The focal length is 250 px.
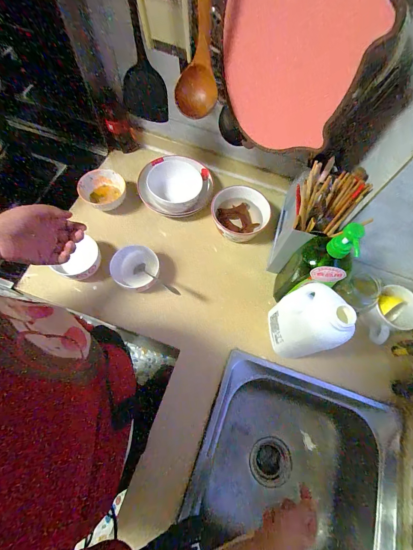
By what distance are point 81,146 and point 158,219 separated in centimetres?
31.5

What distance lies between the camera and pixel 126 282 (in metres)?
0.563

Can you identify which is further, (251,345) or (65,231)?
(251,345)

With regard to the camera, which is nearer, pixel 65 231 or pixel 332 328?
pixel 332 328

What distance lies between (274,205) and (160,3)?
50.8 centimetres

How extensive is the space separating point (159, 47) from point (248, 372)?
67.4 centimetres

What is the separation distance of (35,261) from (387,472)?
77.3 centimetres

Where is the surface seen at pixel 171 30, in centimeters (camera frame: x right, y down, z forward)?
(-6.6, -46.8, 50.6)

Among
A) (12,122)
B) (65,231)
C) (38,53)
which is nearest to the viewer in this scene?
(65,231)

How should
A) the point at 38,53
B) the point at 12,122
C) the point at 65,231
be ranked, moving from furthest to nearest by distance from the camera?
the point at 12,122, the point at 38,53, the point at 65,231

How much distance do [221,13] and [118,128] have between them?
15.40 inches

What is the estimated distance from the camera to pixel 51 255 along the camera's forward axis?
420 millimetres

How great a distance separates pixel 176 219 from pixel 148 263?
0.165m

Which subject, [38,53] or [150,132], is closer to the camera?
[38,53]

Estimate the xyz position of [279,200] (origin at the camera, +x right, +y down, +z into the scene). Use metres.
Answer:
(0.222, -0.223, 0.771)

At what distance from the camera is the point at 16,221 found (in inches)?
14.92

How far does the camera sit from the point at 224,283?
0.621 meters

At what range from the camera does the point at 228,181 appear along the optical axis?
763mm

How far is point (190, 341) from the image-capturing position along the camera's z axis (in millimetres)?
578

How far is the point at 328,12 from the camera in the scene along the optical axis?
39.1 cm

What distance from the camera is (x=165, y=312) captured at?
599mm

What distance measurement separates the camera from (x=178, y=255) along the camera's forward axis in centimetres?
66.1

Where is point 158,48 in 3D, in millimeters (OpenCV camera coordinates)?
(-89, -429, 501)
